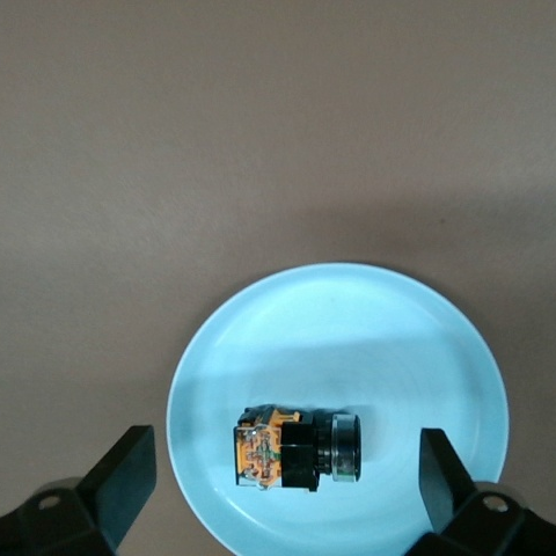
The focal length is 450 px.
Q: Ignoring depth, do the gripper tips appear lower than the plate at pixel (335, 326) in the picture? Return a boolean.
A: true
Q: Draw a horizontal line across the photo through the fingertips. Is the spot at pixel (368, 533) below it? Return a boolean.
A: true
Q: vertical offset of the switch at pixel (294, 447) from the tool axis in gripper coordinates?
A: down: 0.029 m
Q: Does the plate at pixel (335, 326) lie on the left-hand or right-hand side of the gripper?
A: right
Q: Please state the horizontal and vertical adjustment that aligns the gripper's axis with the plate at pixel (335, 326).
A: right: 0.021 m, up: 0.030 m
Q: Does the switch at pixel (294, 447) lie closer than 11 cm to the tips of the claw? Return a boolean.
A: true
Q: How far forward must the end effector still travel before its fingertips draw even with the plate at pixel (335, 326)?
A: 0.090 m
